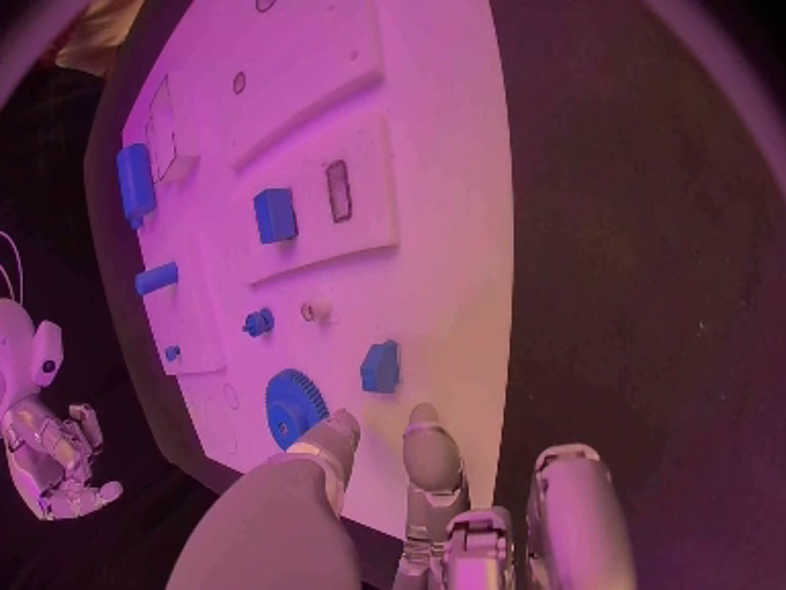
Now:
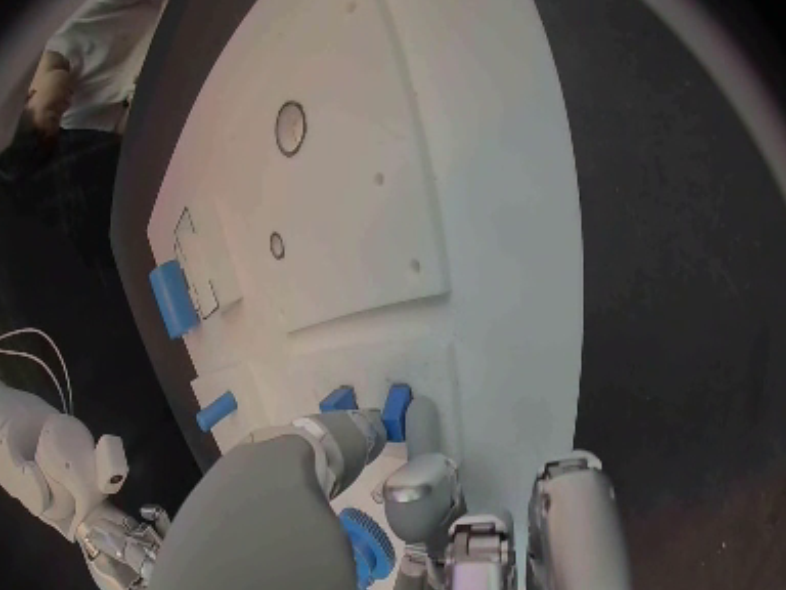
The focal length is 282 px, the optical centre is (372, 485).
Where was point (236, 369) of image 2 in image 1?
[184, 239]
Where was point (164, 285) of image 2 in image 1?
[129, 164]
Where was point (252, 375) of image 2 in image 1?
[197, 238]
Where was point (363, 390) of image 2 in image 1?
[299, 188]
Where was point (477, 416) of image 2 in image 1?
[413, 184]
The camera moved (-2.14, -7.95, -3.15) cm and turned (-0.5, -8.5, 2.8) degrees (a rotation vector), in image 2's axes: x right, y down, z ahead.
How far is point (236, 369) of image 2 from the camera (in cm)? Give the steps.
Match in image 1: (184, 239)
Lens distortion: too large to triangulate
Depth by eye ≈ 21.4 cm
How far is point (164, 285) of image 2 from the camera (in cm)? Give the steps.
Match in image 1: (129, 164)
Lens distortion: too large to triangulate
Depth by eye ≈ 18.7 cm
